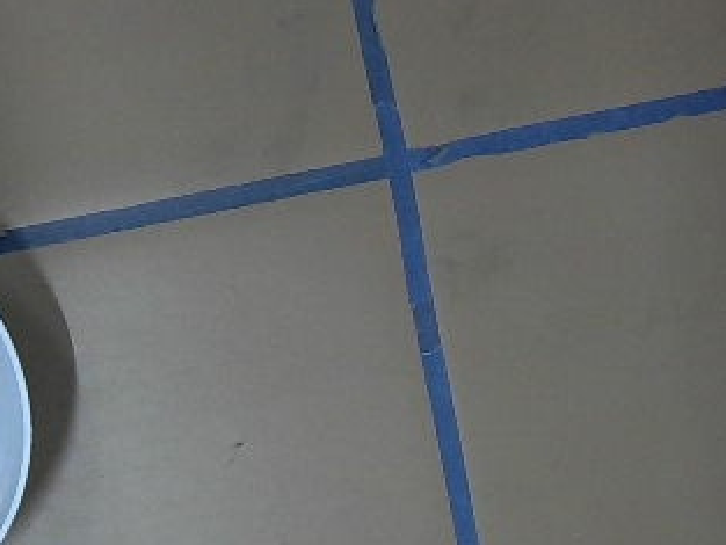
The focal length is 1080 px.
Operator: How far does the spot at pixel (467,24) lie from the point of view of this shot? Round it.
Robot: around 0.47 meters
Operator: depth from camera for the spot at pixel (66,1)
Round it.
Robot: around 0.47 meters
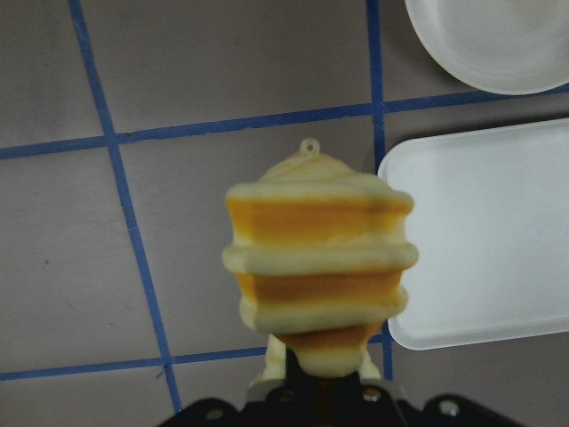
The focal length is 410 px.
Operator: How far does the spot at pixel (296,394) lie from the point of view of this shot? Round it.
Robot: around 0.11 meters
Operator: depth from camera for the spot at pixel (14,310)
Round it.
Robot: around 0.43 meters
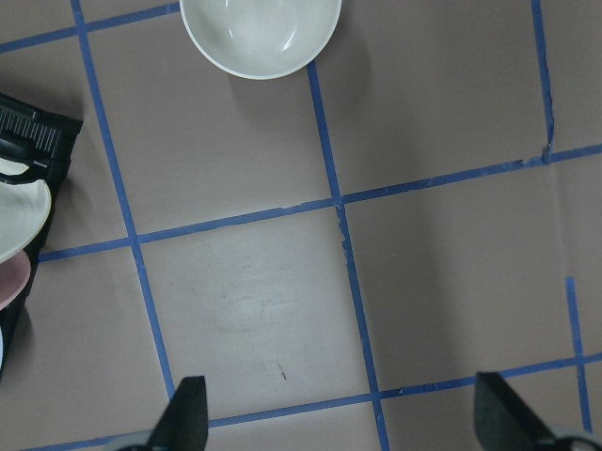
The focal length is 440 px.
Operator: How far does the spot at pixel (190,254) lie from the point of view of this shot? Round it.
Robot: around 0.50 meters
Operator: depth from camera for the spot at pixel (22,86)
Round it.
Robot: around 0.48 meters
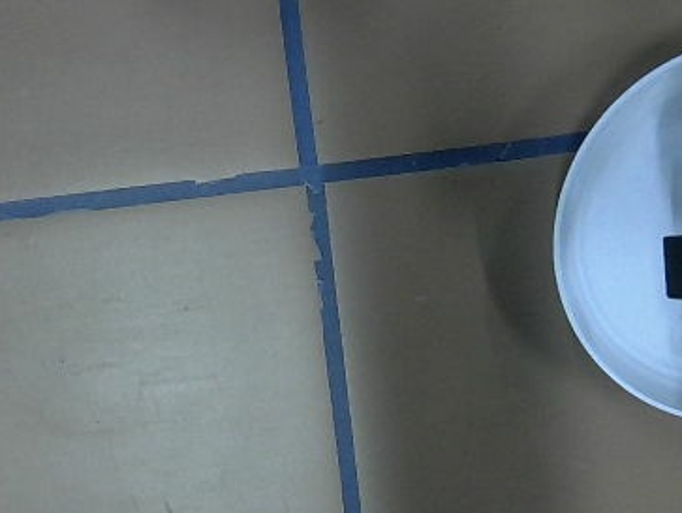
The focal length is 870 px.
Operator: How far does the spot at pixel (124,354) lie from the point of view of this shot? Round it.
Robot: around 0.48 meters
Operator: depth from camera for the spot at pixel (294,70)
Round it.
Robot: around 0.46 meters
